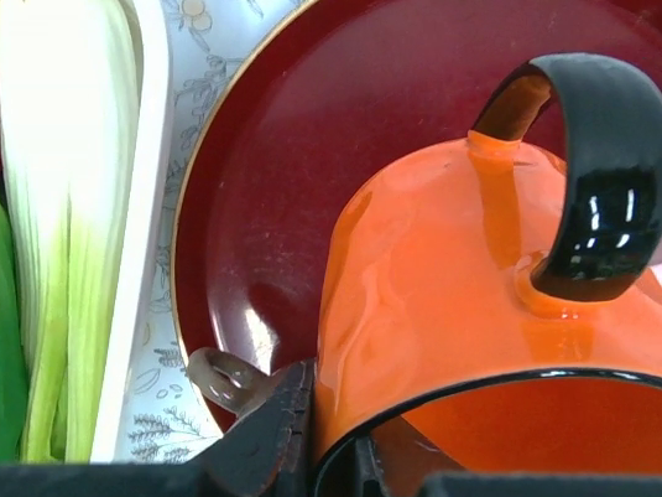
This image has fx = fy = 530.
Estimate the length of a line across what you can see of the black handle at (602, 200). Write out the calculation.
Physical size ~ 3.8 cm
Edge pixels: (546, 56), (633, 280)
Size in the image = sqrt((633 - 546)**2 + (280 - 56)**2) = 240 px
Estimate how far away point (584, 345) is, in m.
0.086
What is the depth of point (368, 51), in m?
0.249
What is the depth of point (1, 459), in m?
0.236
